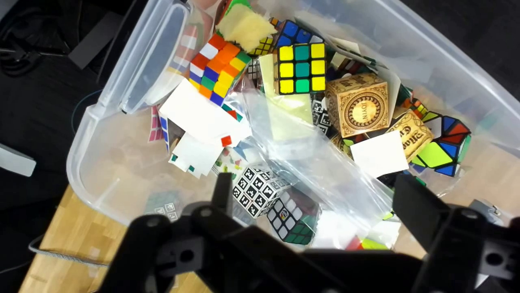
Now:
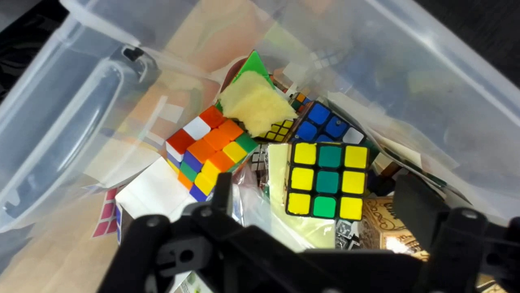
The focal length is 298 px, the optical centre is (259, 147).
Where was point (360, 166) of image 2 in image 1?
[321, 56]
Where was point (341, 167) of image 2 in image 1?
[309, 58]
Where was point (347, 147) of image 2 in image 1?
[312, 45]
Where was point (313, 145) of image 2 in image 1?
[290, 46]
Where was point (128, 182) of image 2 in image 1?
[165, 99]
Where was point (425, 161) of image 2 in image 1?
[362, 49]
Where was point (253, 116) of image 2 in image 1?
[246, 37]
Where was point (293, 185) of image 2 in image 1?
[281, 75]
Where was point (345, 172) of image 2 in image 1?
[312, 61]
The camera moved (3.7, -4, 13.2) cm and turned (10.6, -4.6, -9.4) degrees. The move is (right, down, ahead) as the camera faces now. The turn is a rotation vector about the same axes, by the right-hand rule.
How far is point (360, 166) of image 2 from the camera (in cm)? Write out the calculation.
Same point in image 1: (321, 56)
Lens distortion: small
Corrected for the turn = (321, 56) rotated by (-10.6, 4.6, 9.4) degrees = (353, 125)
Disparity in y = 125 - 166 = -41 px
Pixels from centre = 125 - 147 = -22 px
Depth = (focal length · move down - pixels from centre · move ahead) / disparity = (298 · (-4) - (-22) · 13.2) / (-41) = (-1192 - (-290.4)) / (-41) = -901.6 / (-41) = 22.0 cm
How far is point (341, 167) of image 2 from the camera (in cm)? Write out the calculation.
Same point in image 1: (309, 58)
Lens distortion: small
Corrected for the turn = (309, 58) rotated by (-10.6, 4.6, 9.4) degrees = (341, 125)
Disparity in y = 125 - 167 = -42 px
Pixels from centre = 125 - 147 = -22 px
Depth = (focal length · move down - pixels from centre · move ahead) / disparity = (298 · (-4) - (-22) · 13.2) / (-42) = (-1192 - (-290.4)) / (-42) = -901.6 / (-42) = 21.5 cm
